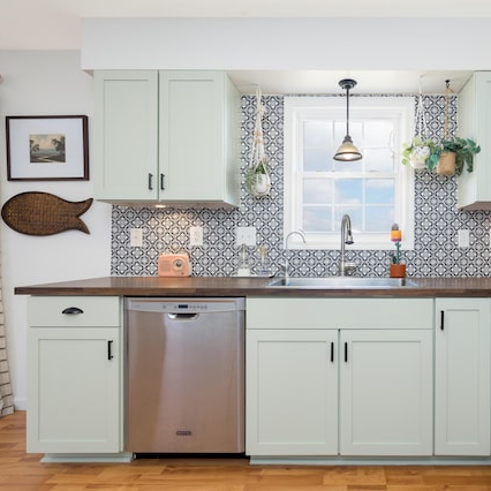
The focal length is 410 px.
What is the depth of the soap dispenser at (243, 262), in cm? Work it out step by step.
Endpoints: (244, 244), (243, 276)
Physical span ~ 21.8 cm
Span in the image = sqrt((244 - 243)**2 + (276 - 244)**2) = 32 px
Depth = focal length * physical span / span in the image = 410 * 21.8 / 32 = 279.3 cm
